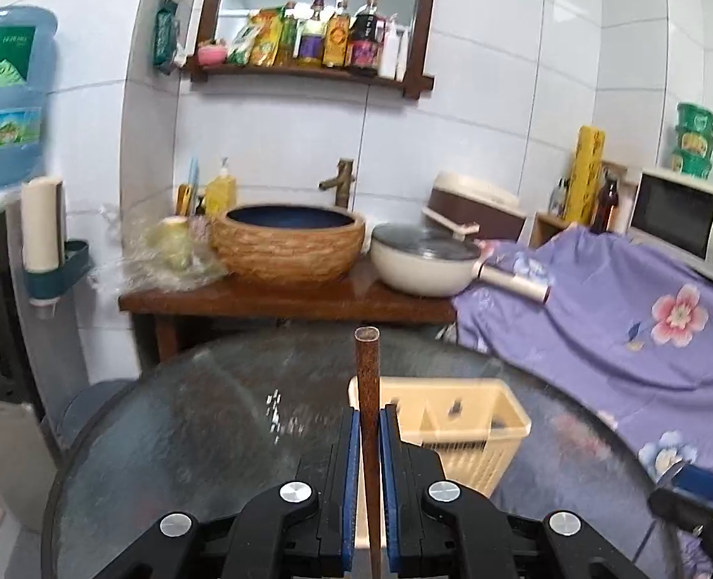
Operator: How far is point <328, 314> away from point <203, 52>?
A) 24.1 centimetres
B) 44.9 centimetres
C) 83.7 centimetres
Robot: C
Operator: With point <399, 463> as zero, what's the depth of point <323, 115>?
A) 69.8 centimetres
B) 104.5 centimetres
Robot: B
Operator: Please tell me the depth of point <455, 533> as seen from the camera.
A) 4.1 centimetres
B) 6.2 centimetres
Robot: B
